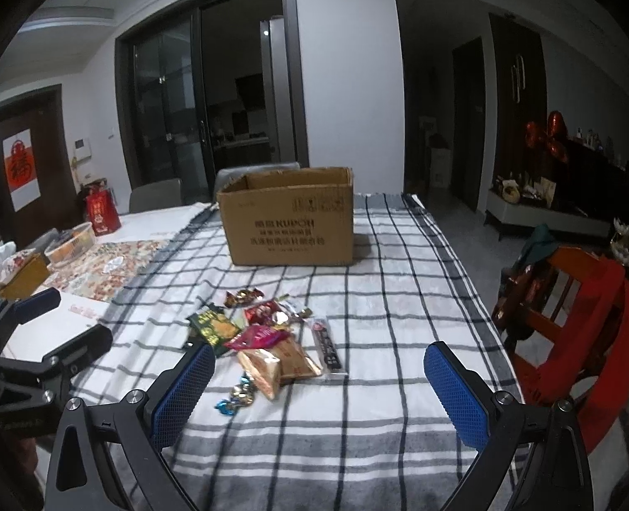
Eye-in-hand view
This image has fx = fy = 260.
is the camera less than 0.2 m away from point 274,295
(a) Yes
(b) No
b

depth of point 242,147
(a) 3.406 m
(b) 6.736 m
a

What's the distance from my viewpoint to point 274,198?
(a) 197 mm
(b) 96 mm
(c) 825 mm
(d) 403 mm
d

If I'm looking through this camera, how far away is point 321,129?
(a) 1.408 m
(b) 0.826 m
a

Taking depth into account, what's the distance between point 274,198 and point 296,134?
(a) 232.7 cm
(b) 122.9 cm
b

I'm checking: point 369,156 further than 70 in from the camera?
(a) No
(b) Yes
a

